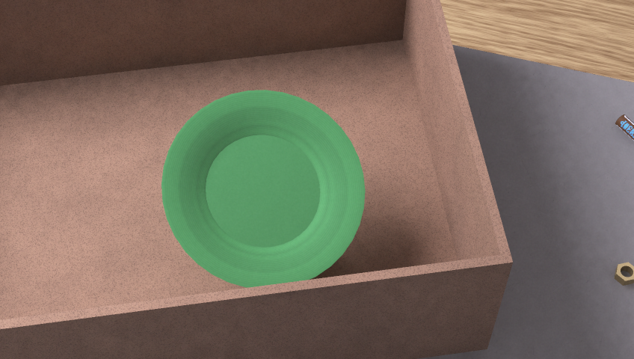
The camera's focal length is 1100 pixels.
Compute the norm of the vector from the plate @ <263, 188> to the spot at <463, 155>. The actual distance between the plate @ <263, 188> and the spot at <463, 155> is close to 19.0 centimetres.
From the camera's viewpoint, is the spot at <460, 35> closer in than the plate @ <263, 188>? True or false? False.
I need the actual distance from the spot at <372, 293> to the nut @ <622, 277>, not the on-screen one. A string stretched from the spot at <372, 293> to the nut @ <622, 277> would measure 30.2 centimetres.
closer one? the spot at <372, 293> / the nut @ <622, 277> From the camera's viewpoint, the closer of the spot at <372, 293> and the nut @ <622, 277> is the spot at <372, 293>.
